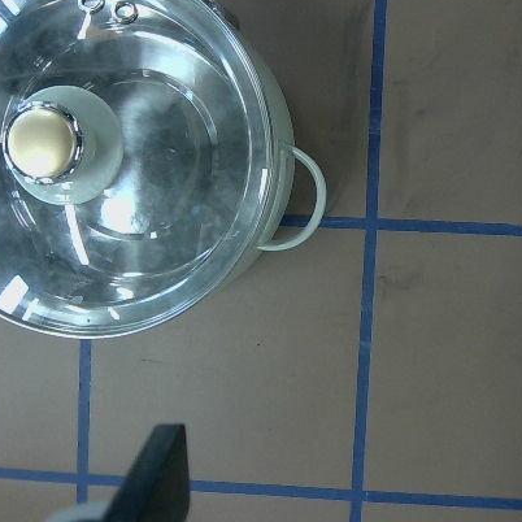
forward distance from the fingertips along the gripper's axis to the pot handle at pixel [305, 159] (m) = 0.242
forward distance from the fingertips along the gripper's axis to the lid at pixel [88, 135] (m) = 0.185
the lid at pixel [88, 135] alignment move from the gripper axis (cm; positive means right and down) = [-14.2, -8.4]
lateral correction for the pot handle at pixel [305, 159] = left
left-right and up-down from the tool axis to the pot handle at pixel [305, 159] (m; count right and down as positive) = [-0.023, -0.070]
